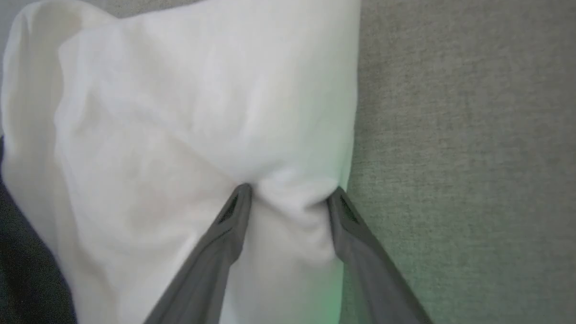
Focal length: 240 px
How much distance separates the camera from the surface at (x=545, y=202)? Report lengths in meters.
0.080 meters.
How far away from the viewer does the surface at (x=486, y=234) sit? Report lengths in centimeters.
8.7 centimeters or so.
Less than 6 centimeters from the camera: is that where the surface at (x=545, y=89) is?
No
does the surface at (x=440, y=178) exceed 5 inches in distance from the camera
No
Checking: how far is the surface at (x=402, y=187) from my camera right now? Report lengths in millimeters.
Roughly 98 millimeters.
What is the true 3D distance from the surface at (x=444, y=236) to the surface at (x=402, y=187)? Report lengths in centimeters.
Straight line: 2.4 centimeters.
